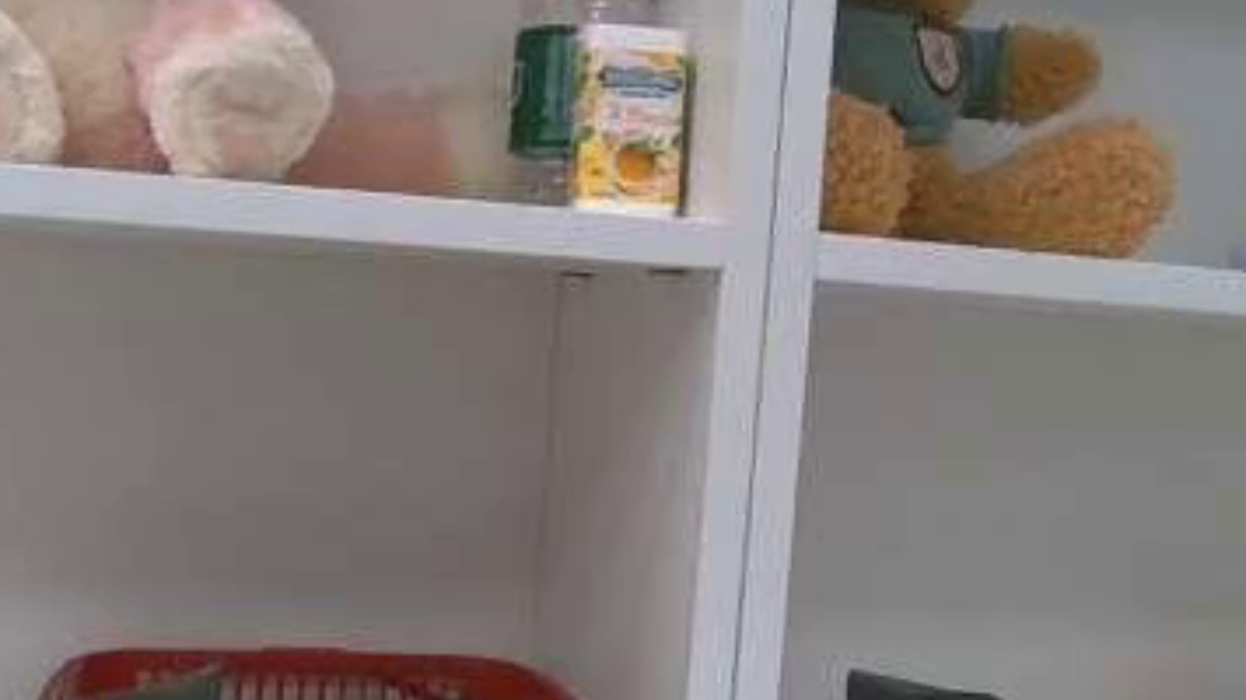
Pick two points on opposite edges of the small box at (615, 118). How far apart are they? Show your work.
Actual span ≈ 4.4 cm
Edge pixels: (575, 116), (683, 123)
Span in the image = √((683 - 575)² + (123 - 116)²) = 108 px
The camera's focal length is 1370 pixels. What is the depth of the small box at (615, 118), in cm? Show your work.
Distance from the camera = focal length · actual span / span in the image = 1370 · 4.4 / 108 = 55.8 cm
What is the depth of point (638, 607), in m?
0.598
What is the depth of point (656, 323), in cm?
59.8
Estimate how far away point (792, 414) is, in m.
0.535
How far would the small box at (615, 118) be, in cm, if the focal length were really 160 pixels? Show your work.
Distance from the camera = focal length · actual span / span in the image = 160 · 4.4 / 108 = 6.5 cm
